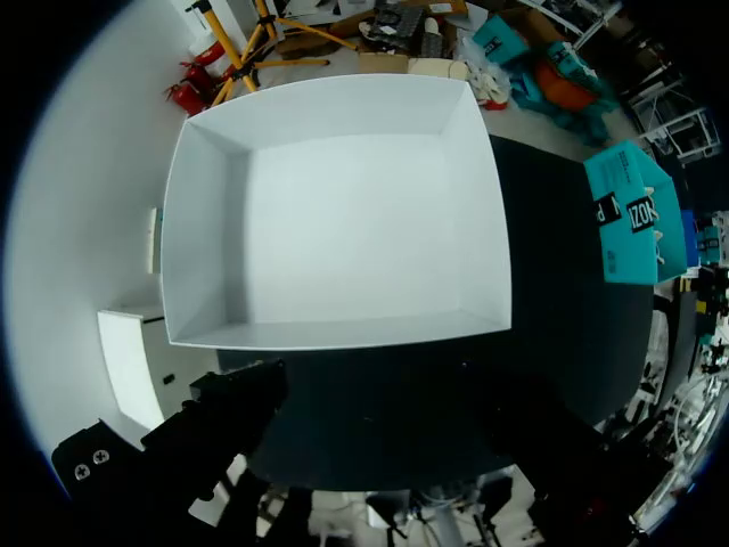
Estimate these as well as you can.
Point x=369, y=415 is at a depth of 34.6 cm.
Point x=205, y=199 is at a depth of 28.4 cm.
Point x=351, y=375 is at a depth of 34.4 cm.
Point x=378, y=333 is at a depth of 25.1 cm.
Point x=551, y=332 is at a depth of 34.9 cm.
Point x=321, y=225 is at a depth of 33.9 cm.
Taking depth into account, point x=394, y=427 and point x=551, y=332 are 33.2 cm apart.
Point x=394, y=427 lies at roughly 34.7 cm from the camera.
